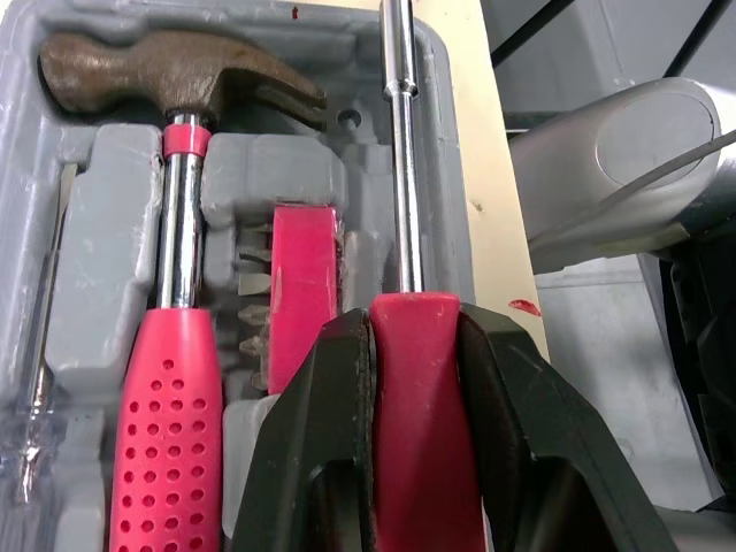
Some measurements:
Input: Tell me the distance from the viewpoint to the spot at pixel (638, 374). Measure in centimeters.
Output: Approximately 82.7 cm.
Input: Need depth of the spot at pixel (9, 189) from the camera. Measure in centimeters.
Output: It's about 10.3 cm away.
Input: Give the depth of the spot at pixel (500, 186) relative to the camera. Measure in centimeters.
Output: Somewhere near 14.5 cm.
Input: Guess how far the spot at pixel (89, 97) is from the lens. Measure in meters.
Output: Roughly 0.116 m.
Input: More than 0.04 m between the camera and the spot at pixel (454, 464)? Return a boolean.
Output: true
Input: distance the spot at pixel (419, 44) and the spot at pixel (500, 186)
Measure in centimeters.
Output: Roughly 5.0 cm.
